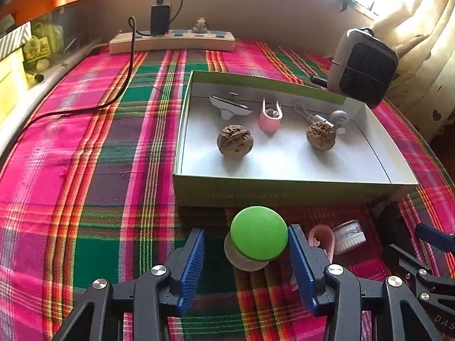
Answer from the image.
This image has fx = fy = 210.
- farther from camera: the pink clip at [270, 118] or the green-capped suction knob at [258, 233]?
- the pink clip
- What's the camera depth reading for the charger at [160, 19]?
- ~0.285 m
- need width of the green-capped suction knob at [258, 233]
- ~0.033 m
